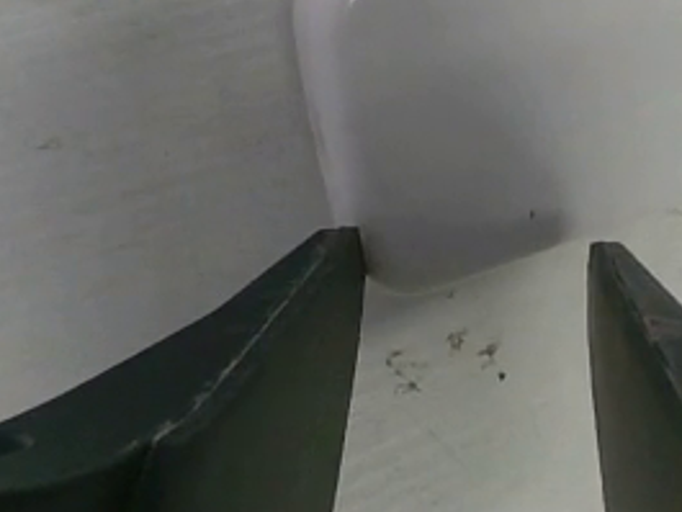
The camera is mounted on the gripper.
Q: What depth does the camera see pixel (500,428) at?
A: Close to 19.7 centimetres.
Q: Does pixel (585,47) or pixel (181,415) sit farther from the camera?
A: My answer is pixel (585,47).
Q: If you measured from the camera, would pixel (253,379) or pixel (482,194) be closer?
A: Pixel (253,379) is nearer the lens.
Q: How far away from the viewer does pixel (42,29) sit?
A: 14.7 centimetres.
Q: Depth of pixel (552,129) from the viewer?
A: Approximately 15.1 centimetres.
